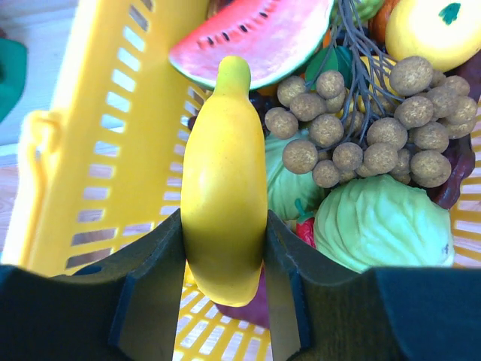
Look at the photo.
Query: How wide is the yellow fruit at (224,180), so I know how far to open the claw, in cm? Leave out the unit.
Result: 3.4
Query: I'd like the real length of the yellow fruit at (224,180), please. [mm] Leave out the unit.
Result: 116
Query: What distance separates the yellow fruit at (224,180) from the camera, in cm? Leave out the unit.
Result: 10.8
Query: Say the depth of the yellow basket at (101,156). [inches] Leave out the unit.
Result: 7.6
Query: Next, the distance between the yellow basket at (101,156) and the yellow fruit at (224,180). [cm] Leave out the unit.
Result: 12.2
